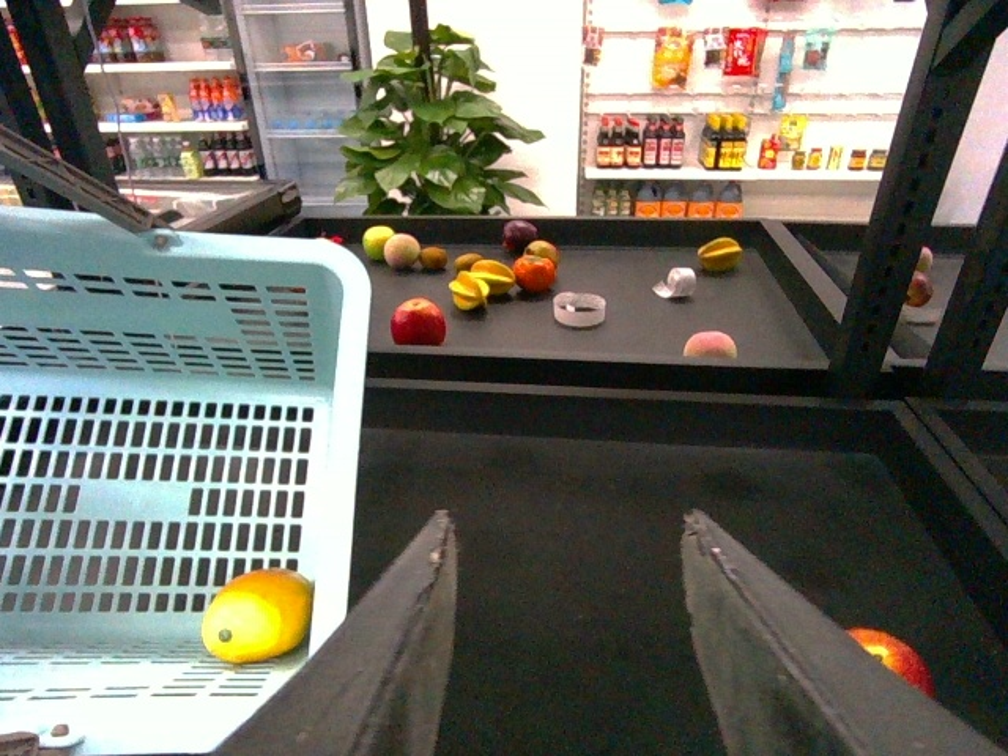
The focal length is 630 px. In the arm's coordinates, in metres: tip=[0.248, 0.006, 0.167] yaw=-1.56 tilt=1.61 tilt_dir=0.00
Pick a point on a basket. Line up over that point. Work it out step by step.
Basket: at (158, 315)
Spot straight below the gripper: below the picture
Gap right in the picture: about -0.260 m
Gap up in the picture: about 0.343 m
Picture right, in the arm's axes = (cos(yaw), sin(yaw)) = (cos(-1.56), sin(-1.56)) = (0.011, -1.000)
Picture up, in the arm's axes = (-sin(yaw), cos(yaw)) = (1.000, 0.011)
Move = gap right * picture right + gap up * picture up = -0.260 * (0.011, -1.000) + 0.343 * (1.000, 0.011) = (0.340, 0.264) m
Goal = tip + move = (0.248, 0.006) + (0.340, 0.264) = (0.588, 0.270) m
Distance to move = sqrt(0.340^2 + 0.264^2) = 0.430 m
Lined up before moving (within 0.02 m)? 0.430 >= 0.02, so no
